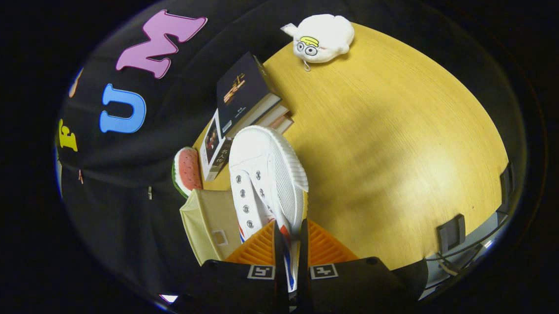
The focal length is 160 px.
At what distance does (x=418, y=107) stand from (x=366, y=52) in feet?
0.710

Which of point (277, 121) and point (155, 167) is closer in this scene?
point (277, 121)

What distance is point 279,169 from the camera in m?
0.142

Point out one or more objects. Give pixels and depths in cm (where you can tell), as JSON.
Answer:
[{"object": "beige storage box", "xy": [209, 223], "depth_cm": 28.9}, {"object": "watermelon-slice toy", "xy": [185, 170], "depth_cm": 65.8}, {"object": "white plush toy", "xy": [322, 37]}, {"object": "white shoe", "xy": [263, 182], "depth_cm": 15.1}]

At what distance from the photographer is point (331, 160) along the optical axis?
31.5 centimetres

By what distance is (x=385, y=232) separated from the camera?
21.4 cm

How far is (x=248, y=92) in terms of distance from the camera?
0.335 m

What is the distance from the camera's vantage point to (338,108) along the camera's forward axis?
320mm

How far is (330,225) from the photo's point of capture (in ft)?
0.953

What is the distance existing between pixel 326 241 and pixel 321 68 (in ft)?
1.447

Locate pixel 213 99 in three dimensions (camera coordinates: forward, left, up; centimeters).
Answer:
(73.6, 34.4, 33.5)

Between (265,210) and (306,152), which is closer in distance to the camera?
(265,210)

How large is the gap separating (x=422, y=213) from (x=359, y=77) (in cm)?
34.6

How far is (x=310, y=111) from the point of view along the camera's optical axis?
0.368 metres

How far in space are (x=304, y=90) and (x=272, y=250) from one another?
0.414 metres

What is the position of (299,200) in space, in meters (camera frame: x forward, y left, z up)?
(0.136, -0.017, -0.044)

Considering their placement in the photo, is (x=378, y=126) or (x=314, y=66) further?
(x=314, y=66)

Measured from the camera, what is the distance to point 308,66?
1.285 ft
